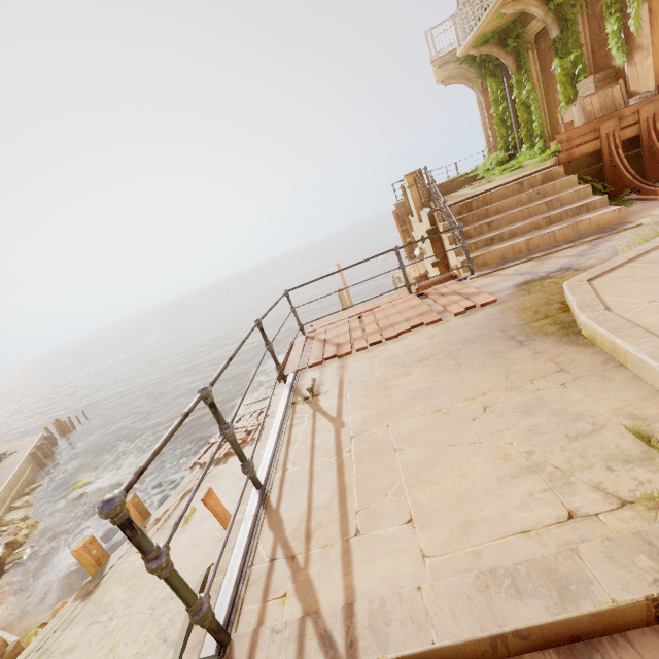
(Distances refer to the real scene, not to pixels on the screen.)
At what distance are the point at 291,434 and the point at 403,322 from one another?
99.2 inches

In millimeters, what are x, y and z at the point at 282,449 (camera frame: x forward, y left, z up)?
(3156, 449, -1149)

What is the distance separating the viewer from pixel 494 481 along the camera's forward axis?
1.98m

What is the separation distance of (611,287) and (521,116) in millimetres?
12287

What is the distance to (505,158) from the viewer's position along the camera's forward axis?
13.4 meters

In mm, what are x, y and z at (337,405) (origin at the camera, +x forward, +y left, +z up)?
(3549, -83, -815)

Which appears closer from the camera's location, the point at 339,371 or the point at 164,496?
the point at 339,371

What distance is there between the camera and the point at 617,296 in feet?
10.2

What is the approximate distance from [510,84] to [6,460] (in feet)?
124

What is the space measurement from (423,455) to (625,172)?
8047mm

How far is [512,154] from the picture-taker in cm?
1364

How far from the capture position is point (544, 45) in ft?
34.8

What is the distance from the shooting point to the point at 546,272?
4.86 m

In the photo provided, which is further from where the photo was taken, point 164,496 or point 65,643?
point 164,496

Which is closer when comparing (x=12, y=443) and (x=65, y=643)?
(x=65, y=643)

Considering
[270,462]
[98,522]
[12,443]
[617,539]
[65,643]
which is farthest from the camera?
[12,443]

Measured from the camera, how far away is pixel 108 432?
95.7ft

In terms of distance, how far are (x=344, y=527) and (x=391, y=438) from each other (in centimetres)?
84

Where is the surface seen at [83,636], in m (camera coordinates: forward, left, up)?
(6.75, 5.03, -6.30)

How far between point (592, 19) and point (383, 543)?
13.5m

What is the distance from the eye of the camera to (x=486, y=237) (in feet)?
21.3

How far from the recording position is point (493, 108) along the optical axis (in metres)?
13.5

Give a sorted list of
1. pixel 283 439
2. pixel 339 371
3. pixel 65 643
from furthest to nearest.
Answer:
pixel 65 643
pixel 339 371
pixel 283 439
